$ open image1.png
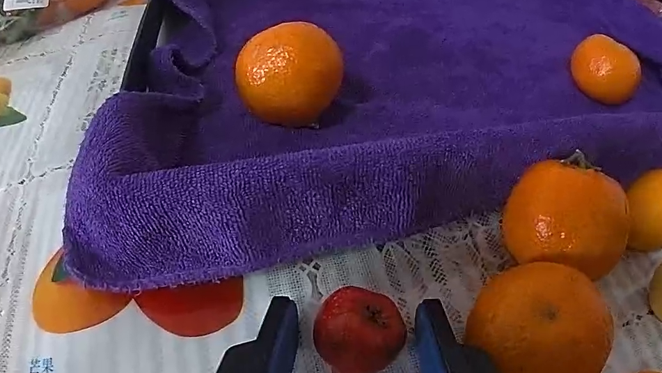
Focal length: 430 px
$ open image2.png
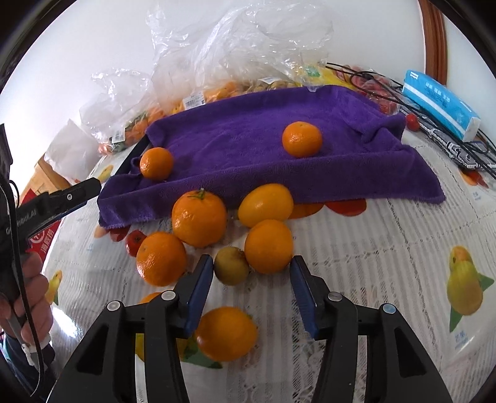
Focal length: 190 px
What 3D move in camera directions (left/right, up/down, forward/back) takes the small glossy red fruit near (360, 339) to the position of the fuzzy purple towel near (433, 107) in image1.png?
right 1.3 inches, then up 3.0 inches, then forward 3.2 inches
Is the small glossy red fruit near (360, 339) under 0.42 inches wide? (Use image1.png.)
no
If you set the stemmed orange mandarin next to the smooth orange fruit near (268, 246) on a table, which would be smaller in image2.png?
the smooth orange fruit
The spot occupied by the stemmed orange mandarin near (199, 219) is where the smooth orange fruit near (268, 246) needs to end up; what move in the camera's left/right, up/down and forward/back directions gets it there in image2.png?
left 1.8 inches, then up 0.6 inches, then forward 0.9 inches
